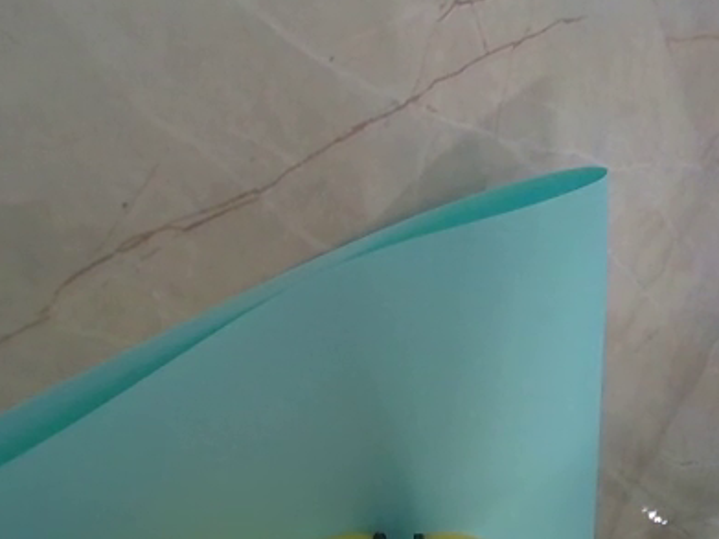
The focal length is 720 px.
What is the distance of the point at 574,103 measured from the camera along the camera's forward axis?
0.090m

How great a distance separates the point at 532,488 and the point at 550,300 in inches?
1.22

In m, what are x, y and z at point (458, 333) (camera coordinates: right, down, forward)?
(0.012, 0.008, 0.088)

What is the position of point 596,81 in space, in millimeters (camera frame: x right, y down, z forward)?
(30, -24, 91)

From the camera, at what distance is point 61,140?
56 mm

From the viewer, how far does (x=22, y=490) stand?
61 mm

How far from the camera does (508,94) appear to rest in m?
0.082

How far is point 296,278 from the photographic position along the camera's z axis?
72mm

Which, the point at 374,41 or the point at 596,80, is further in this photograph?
the point at 596,80

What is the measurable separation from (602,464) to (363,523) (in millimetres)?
54

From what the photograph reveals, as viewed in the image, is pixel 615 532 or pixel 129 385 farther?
pixel 615 532

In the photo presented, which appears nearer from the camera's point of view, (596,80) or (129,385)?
(129,385)

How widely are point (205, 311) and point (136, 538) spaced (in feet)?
0.075

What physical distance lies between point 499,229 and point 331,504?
0.038 meters

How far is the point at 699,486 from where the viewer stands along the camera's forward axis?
0.491 ft

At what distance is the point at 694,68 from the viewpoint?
10.3cm

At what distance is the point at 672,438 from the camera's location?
0.134 meters

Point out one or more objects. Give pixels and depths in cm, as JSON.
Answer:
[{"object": "paper plane", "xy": [365, 424], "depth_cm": 8.2}, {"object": "desk", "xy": [181, 56], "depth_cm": 5.9}]
